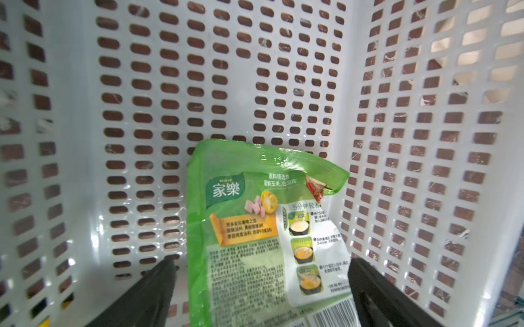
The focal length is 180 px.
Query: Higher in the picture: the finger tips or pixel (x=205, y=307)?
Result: The finger tips
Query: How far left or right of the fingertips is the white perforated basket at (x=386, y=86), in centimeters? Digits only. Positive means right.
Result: 9.5
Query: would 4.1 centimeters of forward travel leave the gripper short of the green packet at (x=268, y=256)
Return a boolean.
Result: False
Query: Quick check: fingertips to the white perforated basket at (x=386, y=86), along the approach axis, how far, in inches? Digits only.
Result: 3.4
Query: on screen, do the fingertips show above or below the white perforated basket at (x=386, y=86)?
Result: Below
